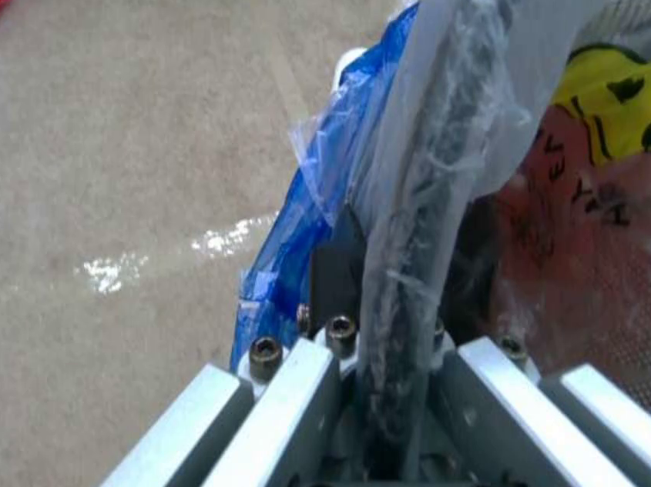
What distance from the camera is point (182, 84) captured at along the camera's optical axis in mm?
715

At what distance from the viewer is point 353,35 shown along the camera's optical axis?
0.898 m

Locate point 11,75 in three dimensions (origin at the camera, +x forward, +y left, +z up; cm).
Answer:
(64.5, 55.0, 22.1)

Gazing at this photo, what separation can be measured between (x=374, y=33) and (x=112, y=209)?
664mm

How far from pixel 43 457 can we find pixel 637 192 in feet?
1.822

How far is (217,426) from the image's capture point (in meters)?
0.076

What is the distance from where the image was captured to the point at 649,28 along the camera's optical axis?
134 mm

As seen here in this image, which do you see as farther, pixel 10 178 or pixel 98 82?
pixel 98 82

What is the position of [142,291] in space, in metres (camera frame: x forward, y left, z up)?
(0.522, 0.255, -0.050)

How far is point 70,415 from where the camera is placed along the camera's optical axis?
0.440m

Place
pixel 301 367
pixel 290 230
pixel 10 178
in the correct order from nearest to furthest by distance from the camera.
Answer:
1. pixel 301 367
2. pixel 290 230
3. pixel 10 178

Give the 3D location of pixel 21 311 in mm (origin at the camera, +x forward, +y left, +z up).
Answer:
(479, 391, -66)

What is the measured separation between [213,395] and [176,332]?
18.36 inches

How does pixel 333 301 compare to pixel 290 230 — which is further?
pixel 290 230

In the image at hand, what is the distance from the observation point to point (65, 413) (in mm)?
439

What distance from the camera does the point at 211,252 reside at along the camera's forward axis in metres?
0.570

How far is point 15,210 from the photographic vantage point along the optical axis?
1.765 feet

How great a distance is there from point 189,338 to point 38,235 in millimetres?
248

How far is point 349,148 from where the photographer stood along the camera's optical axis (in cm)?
14.0

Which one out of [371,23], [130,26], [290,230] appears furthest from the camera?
[371,23]

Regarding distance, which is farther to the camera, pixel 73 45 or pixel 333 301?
pixel 73 45

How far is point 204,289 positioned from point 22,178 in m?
0.312

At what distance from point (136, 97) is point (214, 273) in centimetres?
32.1
